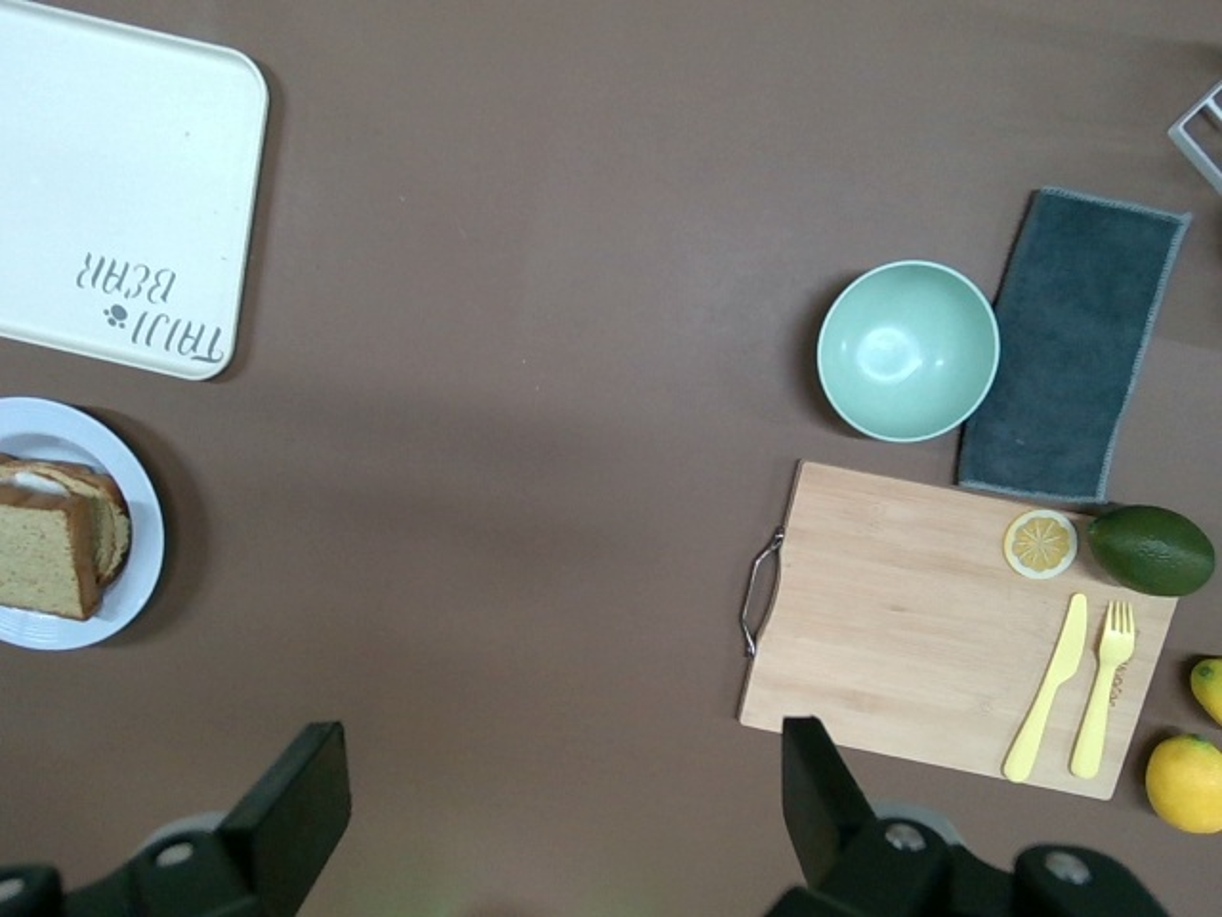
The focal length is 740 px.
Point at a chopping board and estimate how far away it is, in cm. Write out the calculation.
Pixel: (902, 635)
Opposite edges: (774, 590), (1151, 670)
Apparent size = √((1151 − 774)² + (670 − 590)²) = 385 px
Real size ≈ 32.4 cm
Depth = focal length × real size ÷ apparent size = 740 × 32.4 ÷ 385 = 62.3 cm
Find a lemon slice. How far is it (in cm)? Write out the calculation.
Pixel: (1041, 539)
Opposite edges: (1005, 544), (1075, 544)
Apparent size = 1075 − 1005 = 70 px
Real size ≈ 5.7 cm
Depth = focal length × real size ÷ apparent size = 740 × 5.7 ÷ 70 = 60.3 cm
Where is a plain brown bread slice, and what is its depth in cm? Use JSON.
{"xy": [48, 574], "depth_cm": 59.3}
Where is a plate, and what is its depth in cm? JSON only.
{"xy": [41, 428], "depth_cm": 61.3}
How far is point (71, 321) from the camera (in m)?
0.625
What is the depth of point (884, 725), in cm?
63.1
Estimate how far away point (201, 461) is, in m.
0.640
